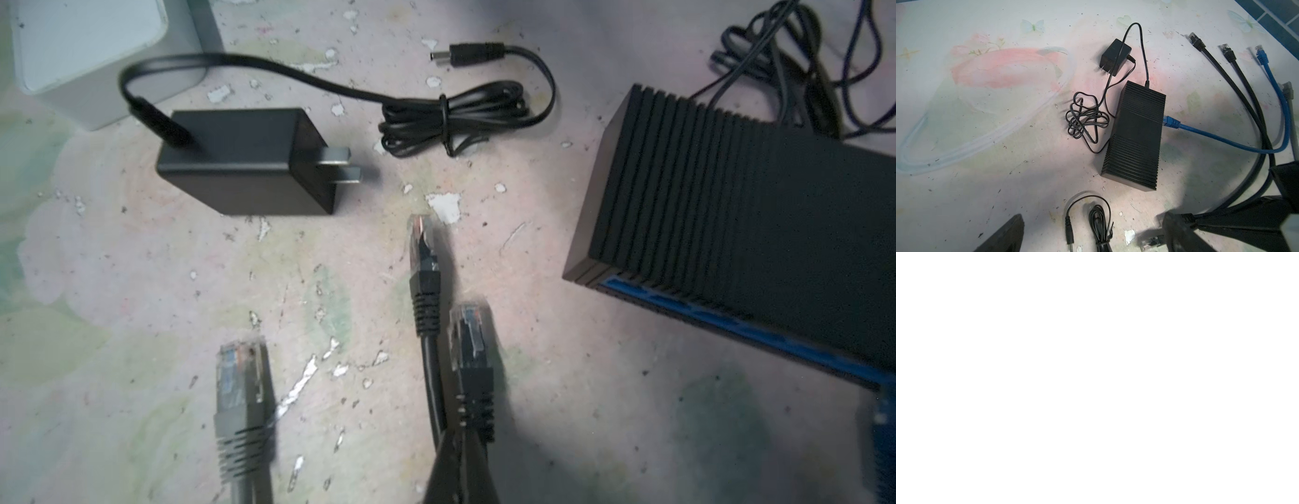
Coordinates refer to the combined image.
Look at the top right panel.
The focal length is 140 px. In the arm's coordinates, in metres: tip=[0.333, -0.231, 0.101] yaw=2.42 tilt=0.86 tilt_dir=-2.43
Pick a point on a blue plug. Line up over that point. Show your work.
Blue plug: at (1171, 123)
Where the gripper would land: (1079, 210)
Error right in the image ≈ 0.140 m
Error up in the image ≈ 0.113 m
Image right, in the arm's axes = (cos(yaw), sin(yaw)) = (cos(2.42), sin(2.42)) = (-0.751, 0.661)
Image up, in the arm's axes = (-sin(yaw), cos(yaw)) = (-0.661, -0.751)
Move = error right · image right + error up · image up = 0.140 · (-0.751, 0.661) + 0.113 · (-0.661, -0.751) = (-0.180, 0.008) m
Target = tip + move = (0.333, -0.231) + (-0.180, 0.008) = (0.153, -0.223) m
Length of the move = √((-0.180)² + 0.008²) = 0.180 m
Lined up before the move (within 0.02 m)? 0.180 ≥ 0.02, so no
